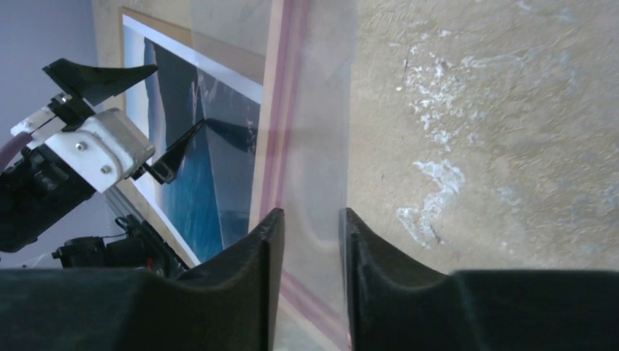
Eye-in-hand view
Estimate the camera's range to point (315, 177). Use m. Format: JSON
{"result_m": 0.271}
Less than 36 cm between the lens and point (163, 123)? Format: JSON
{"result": false}
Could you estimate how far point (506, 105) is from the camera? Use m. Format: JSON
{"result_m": 0.164}
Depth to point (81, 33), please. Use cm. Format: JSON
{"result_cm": 65.6}
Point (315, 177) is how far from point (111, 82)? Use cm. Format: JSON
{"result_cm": 20.7}
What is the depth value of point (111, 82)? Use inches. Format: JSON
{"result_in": 11.3}
